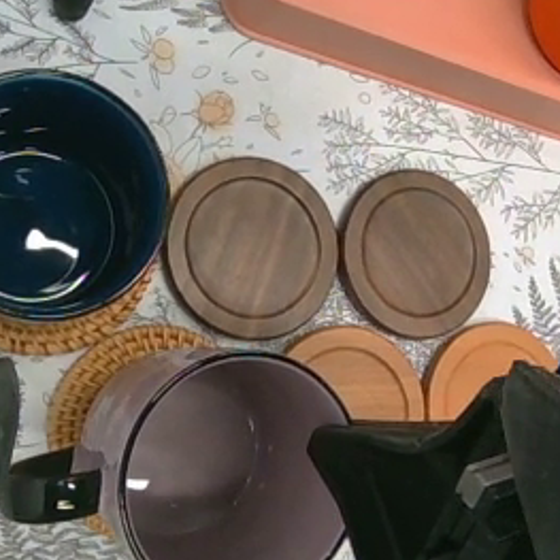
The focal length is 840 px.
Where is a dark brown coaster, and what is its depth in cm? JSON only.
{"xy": [416, 237], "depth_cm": 44.0}
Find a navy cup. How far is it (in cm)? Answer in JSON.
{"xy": [33, 205], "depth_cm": 36.5}
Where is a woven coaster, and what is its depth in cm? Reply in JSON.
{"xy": [75, 339], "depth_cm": 37.6}
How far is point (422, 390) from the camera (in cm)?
43.8
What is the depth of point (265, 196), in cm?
41.3
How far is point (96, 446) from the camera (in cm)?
30.0
